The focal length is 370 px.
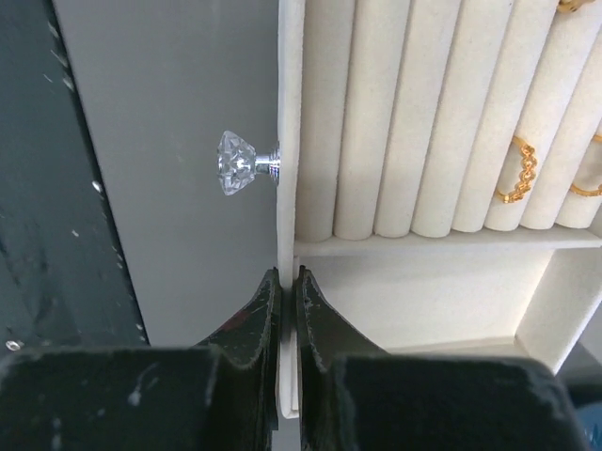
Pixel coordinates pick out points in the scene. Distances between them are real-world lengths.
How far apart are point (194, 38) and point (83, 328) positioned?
194 millimetres

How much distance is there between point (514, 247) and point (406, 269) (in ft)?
0.140

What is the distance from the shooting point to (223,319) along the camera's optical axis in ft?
0.844

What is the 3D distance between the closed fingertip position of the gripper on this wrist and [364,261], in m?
0.033

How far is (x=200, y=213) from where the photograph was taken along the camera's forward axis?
0.218 m

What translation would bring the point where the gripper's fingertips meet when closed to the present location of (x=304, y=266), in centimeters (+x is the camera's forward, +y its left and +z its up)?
(0.5, -0.5, 0.4)

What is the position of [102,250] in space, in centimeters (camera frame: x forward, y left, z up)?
(21.8, 11.9, -1.3)

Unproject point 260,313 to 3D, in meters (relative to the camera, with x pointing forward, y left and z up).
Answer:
(0.097, 0.011, -0.022)

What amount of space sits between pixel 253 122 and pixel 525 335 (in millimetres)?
179

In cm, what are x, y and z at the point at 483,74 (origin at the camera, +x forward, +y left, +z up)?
(11.5, -5.7, 4.8)

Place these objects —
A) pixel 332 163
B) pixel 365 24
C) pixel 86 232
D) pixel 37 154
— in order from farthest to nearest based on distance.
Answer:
1. pixel 86 232
2. pixel 37 154
3. pixel 332 163
4. pixel 365 24

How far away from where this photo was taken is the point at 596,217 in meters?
0.149

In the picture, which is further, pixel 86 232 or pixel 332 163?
pixel 86 232

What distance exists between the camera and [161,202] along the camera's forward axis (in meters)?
0.212

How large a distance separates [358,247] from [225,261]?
0.120m

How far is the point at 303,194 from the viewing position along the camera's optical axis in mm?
133

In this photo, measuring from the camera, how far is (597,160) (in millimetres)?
140

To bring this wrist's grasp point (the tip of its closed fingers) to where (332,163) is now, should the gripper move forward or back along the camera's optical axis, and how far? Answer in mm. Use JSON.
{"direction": "back", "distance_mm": 21}

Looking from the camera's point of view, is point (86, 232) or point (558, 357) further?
point (86, 232)

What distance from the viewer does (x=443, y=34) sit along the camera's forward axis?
0.109 m

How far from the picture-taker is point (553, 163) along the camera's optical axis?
0.137m

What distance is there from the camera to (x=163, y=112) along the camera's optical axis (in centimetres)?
19.0

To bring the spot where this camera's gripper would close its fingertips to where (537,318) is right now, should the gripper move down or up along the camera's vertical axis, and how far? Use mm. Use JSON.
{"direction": "down", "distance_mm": 24}

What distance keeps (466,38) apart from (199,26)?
4.85 inches

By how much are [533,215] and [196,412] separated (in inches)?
6.13

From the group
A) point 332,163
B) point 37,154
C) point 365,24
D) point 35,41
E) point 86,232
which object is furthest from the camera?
point 86,232
